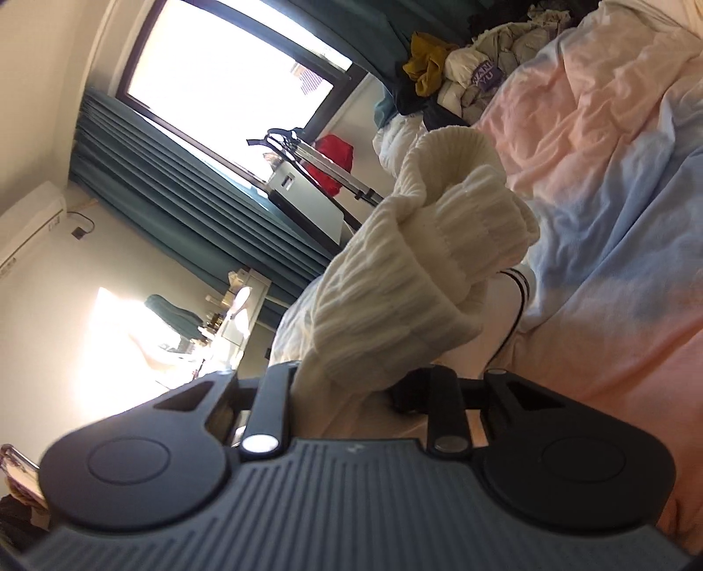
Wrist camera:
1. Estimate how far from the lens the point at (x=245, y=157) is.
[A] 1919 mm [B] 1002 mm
A
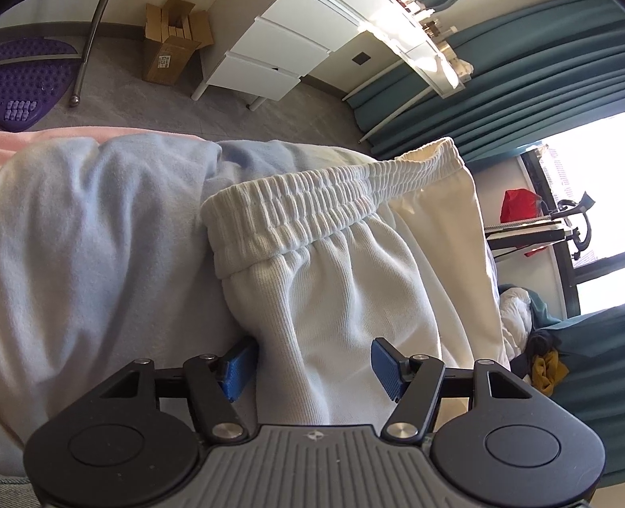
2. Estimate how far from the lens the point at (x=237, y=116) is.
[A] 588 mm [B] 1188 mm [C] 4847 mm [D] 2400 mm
B
